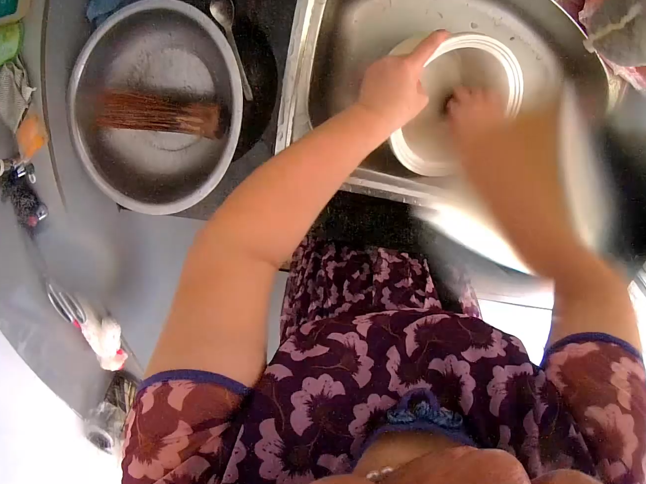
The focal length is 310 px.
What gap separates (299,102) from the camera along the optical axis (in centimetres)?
37.8

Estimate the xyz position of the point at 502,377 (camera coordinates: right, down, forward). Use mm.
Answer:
(125, 94, 172)

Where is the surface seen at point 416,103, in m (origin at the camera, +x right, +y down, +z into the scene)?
(0.100, -0.157, 0.305)

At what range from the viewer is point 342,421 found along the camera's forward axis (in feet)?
0.58

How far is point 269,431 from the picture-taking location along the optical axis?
155mm

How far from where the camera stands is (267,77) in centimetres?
40.2

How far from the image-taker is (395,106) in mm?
296

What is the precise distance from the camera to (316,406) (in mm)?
180

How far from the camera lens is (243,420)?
15.6 cm

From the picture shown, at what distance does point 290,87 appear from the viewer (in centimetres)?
36.5

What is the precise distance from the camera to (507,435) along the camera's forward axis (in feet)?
0.44
